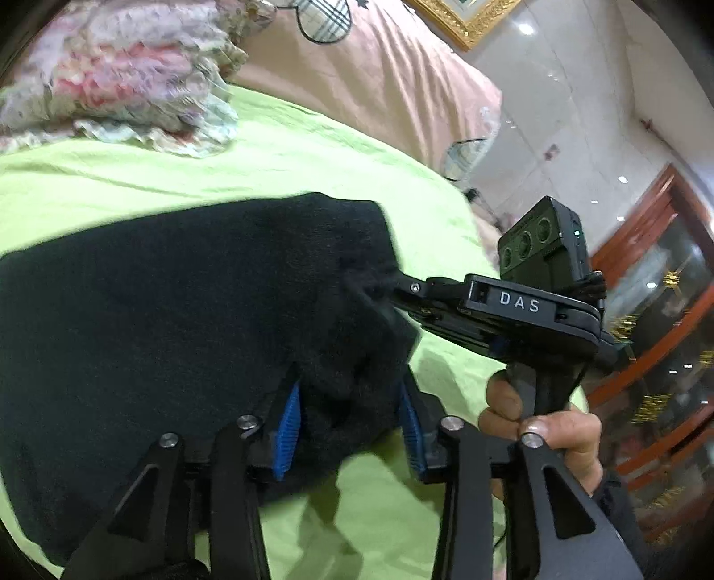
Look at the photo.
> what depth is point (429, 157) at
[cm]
57.9
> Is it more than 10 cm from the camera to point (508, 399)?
yep
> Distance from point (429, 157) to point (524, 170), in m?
0.843
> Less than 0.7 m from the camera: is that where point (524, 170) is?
nope
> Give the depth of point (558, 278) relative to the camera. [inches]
5.4
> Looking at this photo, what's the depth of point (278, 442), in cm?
7.2
